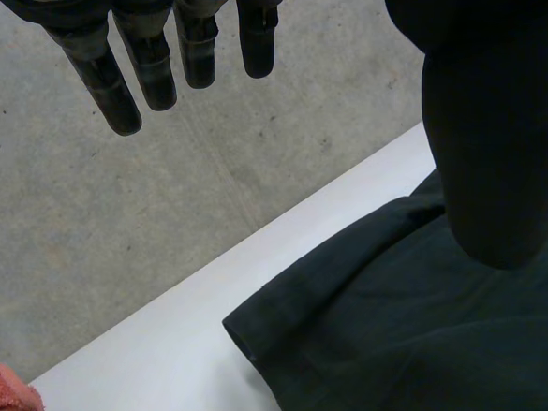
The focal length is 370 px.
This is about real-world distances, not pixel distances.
straight-line distance the point at [293, 253] to the point at [48, 123]	432 mm
the point at [293, 253] depth estimate	495 mm
Euclidean the point at [231, 123]–the point at [144, 131]	154 mm
the point at [48, 59] depth	566 mm
